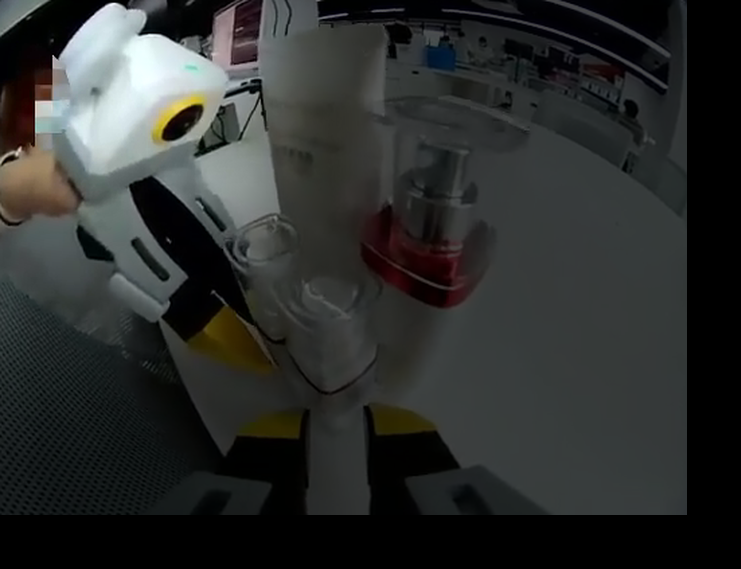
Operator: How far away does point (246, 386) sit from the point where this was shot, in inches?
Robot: 6.8
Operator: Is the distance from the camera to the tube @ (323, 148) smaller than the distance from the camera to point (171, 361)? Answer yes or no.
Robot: yes
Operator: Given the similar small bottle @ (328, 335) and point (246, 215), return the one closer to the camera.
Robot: similar small bottle @ (328, 335)
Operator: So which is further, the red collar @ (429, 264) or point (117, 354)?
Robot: point (117, 354)
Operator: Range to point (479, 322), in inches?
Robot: 8.1
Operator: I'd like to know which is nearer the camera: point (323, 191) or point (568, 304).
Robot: point (323, 191)
